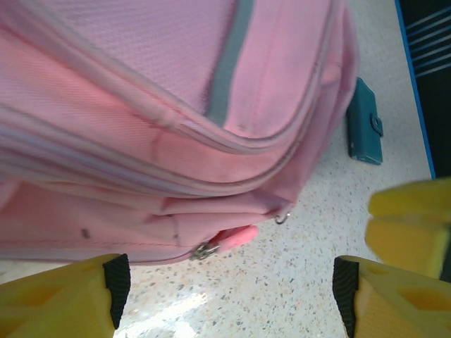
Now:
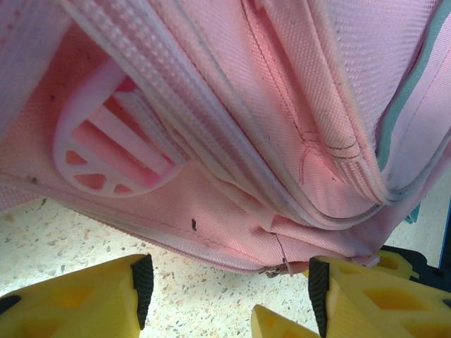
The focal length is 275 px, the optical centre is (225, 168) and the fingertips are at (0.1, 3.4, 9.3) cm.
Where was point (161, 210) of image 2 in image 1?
[32, 228]
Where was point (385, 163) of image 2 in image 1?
[224, 117]
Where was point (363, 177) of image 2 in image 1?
[199, 133]
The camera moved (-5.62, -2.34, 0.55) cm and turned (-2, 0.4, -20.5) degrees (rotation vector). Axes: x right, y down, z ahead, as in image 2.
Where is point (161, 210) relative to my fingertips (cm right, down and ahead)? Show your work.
Same point in image 1: (32, 228)
Lens distortion: small
Corrected for the turn = (32, 228) rotated by (2, -0.4, 20.5) degrees = (23, 147)
Shift in x = 23 - 161 = -138 px
Pixels from centre = 23 - 225 = -202 px
Depth = (focal length * move right - pixels from centre * move ahead) / shift = (275 * (-5.62) - (-202) * 0.55) / (-138) = (-1545.5 - (-111.1)) / (-138) = -1434.4 / (-138) = 10.4 cm
Right of the camera = (x - centre x) * depth / focal length = (161 - 225) * 10.4 / 275 = -2.4 cm
Down from the camera = (y - centre y) * depth / focal length = (210 - 168) * 10.4 / 275 = 1.6 cm
From the fingertips = (right, down, depth) - fingertips = (-2.4, 1.6, 10.4) - (0.1, 3.4, 9.3) = (-2.5, -1.8, 1.1) cm
Between the fingers? no
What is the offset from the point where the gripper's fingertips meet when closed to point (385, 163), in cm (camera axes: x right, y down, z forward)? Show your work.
Same point in image 1: (224, 117)
Lens distortion: small
Corrected for the turn = (224, 117) rotated by (2, -0.4, 20.5) degrees = (242, 110)
Shift in x = 242 - 385 = -143 px
Pixels from centre = 242 - 225 = 17 px
Depth = (focal length * move right - pixels from centre * move ahead) / shift = (275 * (-5.62) - 17 * 0.55) / (-143) = (-1545.5 - 9.35) / (-143) = -1554.85 / (-143) = 10.9 cm
Right of the camera = (x - centre x) * depth / focal length = (385 - 225) * 10.9 / 275 = 6.3 cm
Down from the camera = (y - centre y) * depth / focal length = (163 - 168) * 10.9 / 275 = -0.2 cm
From the fingertips = (right, down, depth) - fingertips = (6.3, -0.2, 10.9) - (0.1, 3.4, 9.3) = (6.2, -3.6, 1.6) cm
Between the fingers? no
